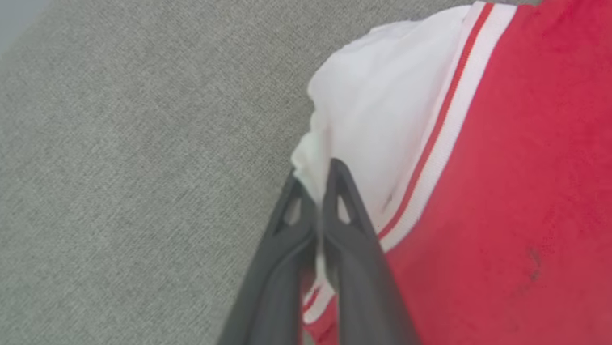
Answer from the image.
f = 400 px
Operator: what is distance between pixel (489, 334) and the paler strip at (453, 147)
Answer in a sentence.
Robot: My estimate is 8.4 cm.
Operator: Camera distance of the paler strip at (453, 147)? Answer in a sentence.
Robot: I'd say 17.9 cm.
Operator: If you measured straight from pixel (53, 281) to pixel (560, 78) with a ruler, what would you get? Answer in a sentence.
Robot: I get 27.2 cm.
